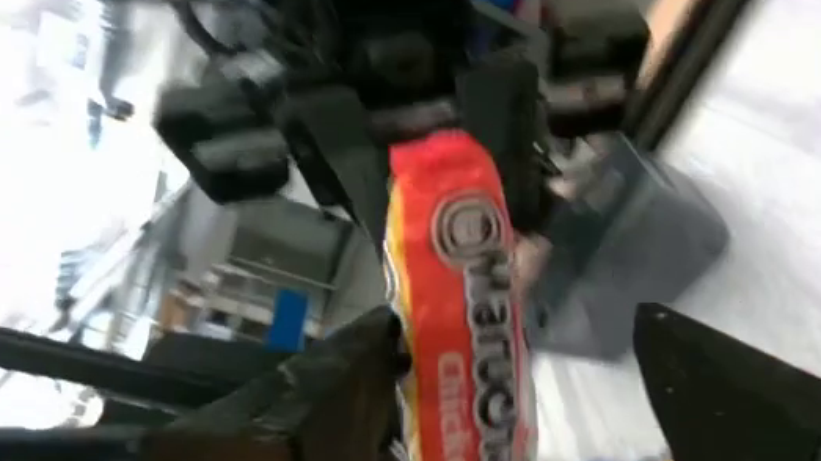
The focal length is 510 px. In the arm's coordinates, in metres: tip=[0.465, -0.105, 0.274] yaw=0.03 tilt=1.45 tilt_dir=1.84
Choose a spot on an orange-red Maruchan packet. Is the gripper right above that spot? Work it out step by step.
Orange-red Maruchan packet: at (468, 405)
Going straight down, the gripper lands at: (513, 322)
Gap right in the image ~ -0.010 m
Gap up in the image ~ -0.016 m
Image right, in the arm's axes = (cos(yaw), sin(yaw)) = (cos(0.03), sin(0.03)) = (1.000, 0.030)
Image up, in the arm's axes = (-sin(yaw), cos(yaw)) = (-0.030, 1.000)
Move = gap right * image right + gap up * image up = -0.010 * (1.000, 0.030) + (-0.016) * (-0.030, 1.000) = (-0.010, -0.016) m
New position = tip + move = (0.465, -0.105) + (-0.010, -0.016) = (0.455, -0.121) m
Length of the move = sqrt((-0.010)**2 + (-0.016)**2) = 0.019 m
Lined up (within 0.02 m)? 0.019 < 0.02, so yes
